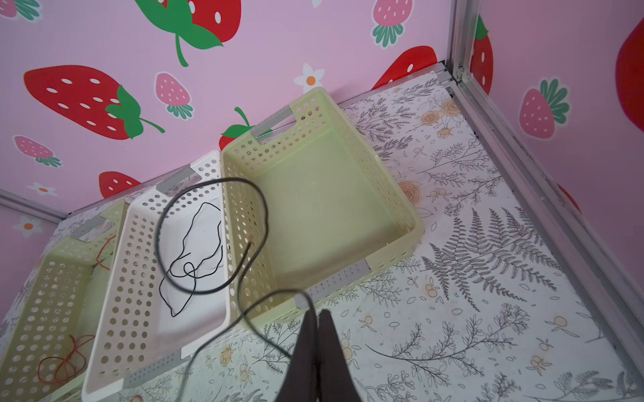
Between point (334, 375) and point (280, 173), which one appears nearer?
point (334, 375)

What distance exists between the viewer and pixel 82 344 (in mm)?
412

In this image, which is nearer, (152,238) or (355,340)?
(355,340)

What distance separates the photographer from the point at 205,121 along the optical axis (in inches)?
20.38

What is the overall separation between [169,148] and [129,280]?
32.7cm

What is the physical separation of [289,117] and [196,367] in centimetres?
38.4

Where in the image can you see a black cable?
(223, 180)

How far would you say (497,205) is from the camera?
0.273 m

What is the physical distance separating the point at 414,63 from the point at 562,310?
422mm

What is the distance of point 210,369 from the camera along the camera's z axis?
309mm

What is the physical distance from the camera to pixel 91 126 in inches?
20.04

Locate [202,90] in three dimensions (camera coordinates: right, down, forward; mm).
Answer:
(-237, -200, 464)

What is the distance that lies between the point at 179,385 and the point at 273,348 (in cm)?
15.1

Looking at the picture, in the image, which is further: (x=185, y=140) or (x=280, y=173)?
(x=185, y=140)

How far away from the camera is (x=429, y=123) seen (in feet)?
1.201

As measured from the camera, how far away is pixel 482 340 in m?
0.221

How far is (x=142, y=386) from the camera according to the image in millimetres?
334

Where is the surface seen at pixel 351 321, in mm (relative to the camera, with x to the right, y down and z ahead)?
(40, 142, 272)
